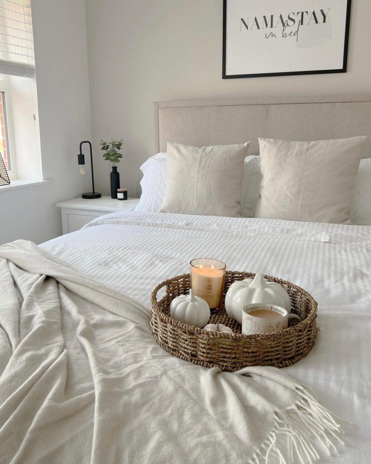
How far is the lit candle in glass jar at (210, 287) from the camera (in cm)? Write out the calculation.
Endpoints: (211, 258), (212, 311)
Physical size ≈ 14.3 cm
Size in pixels = √((212 − 211)² + (311 − 258)²) = 53 px
Focal length ≈ 420 px
Depth = focal length × physical size ÷ size in pixels = 420 × 14.3 ÷ 53 = 113.3 cm
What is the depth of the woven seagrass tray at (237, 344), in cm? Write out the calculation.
Endpoints: (150, 325), (319, 329)
Physical size ≈ 35.2 cm
Size in pixels = √((319 − 150)² + (329 − 325)²) = 169 px
Depth = focal length × physical size ÷ size in pixels = 420 × 35.2 ÷ 169 = 87.5 cm
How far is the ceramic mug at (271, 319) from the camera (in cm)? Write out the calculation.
Endpoints: (241, 319), (301, 319)
Physical size ≈ 13.1 cm
Size in pixels = 301 − 241 = 60 px
Depth = focal length × physical size ÷ size in pixels = 420 × 13.1 ÷ 60 = 91.7 cm
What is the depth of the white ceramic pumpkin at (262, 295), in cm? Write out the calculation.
Endpoints: (225, 308), (288, 294)
Physical size ≈ 16.0 cm
Size in pixels = √((288 − 225)² + (308 − 294)²) = 65 px
Depth = focal length × physical size ÷ size in pixels = 420 × 16.0 ÷ 65 = 103.4 cm
